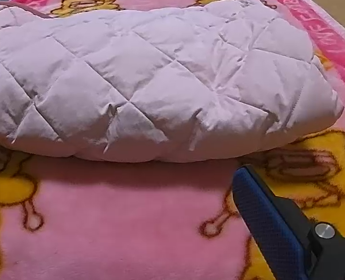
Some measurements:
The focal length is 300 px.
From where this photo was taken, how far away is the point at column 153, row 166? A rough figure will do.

The depth is 0.31 m.

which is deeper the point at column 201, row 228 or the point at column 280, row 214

The point at column 201, row 228 lies farther out.

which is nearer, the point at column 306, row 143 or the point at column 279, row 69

The point at column 279, row 69, it seems.

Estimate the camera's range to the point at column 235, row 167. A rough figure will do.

Its depth is about 0.31 m.

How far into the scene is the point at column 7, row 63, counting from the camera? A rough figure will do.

I'd say 0.28 m.

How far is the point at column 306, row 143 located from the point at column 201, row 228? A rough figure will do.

Close to 0.17 m.

